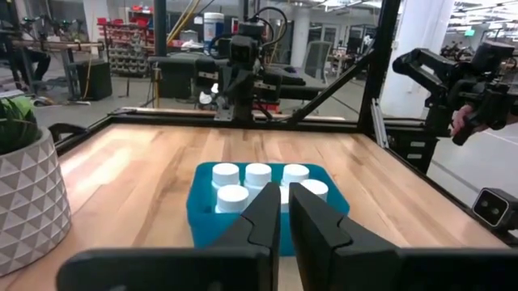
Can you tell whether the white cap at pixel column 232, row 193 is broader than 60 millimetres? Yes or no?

no

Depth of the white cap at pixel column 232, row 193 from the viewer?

303 millimetres, roughly.

